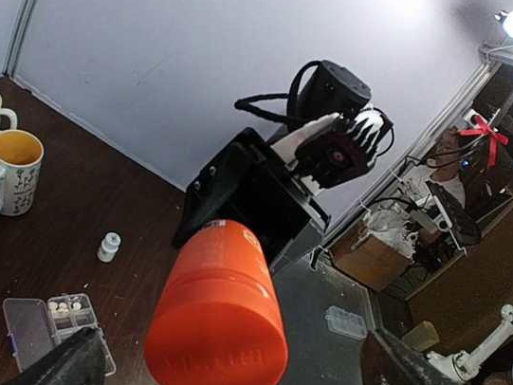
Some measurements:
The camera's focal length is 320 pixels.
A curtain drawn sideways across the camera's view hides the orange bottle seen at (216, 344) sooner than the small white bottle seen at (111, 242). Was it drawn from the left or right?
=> Right
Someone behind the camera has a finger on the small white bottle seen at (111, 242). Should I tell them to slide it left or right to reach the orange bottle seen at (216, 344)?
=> Right
